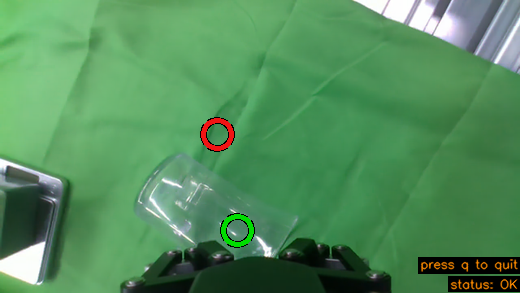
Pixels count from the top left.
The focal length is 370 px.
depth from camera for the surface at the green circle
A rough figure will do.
0.37 m

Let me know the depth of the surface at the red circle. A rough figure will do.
0.37 m

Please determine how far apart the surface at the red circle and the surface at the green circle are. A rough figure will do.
0.10 m

